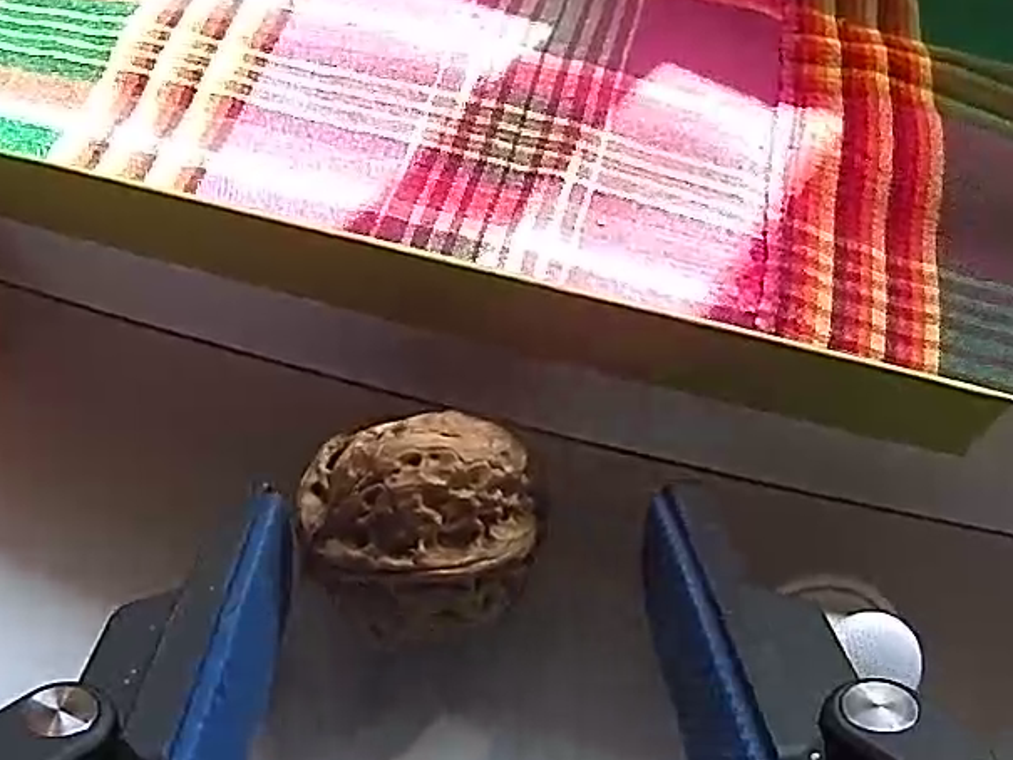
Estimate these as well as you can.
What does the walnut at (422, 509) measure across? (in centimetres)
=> 2.8 centimeters
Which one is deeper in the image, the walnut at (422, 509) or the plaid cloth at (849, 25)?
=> the plaid cloth
